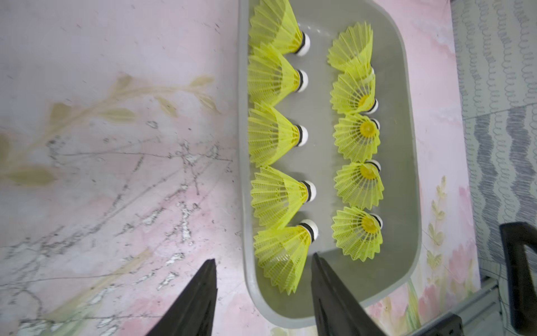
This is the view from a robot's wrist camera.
the shuttlecock seen at 358,183_width	59 millimeters
